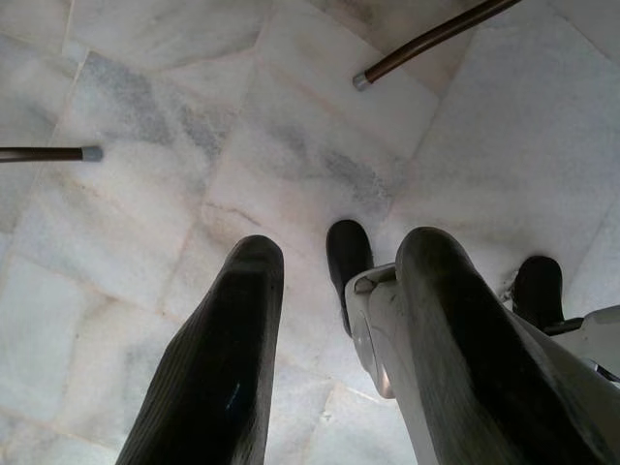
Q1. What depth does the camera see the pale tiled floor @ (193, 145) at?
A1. Approx. 654 millimetres

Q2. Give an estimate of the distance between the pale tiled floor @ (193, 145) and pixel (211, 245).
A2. Approx. 167 millimetres

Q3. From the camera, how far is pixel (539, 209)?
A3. Approx. 647 millimetres

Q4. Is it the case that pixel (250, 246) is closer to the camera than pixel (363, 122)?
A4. Yep

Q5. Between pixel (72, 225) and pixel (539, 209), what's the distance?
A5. Approx. 775 millimetres

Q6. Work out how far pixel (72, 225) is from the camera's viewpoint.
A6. Approx. 667 millimetres

